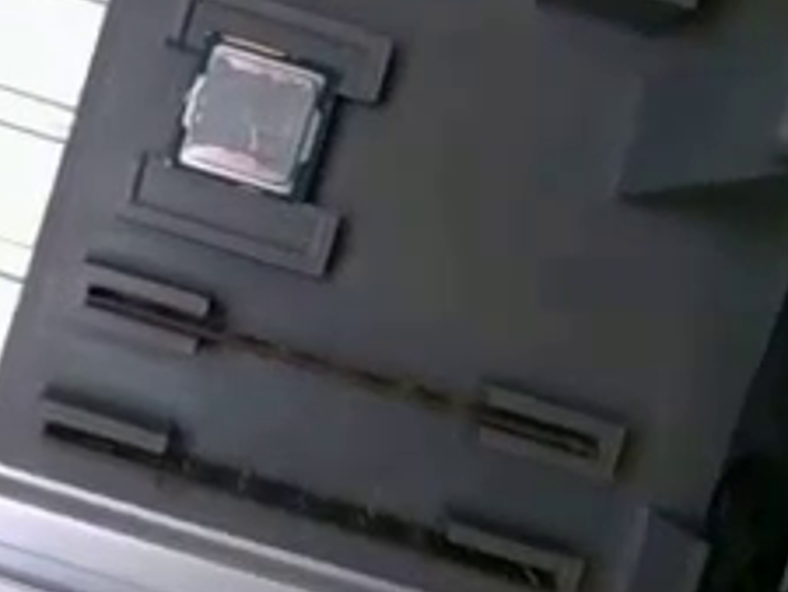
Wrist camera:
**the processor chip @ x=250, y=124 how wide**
about 4 centimetres

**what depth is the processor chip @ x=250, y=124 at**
about 36 centimetres

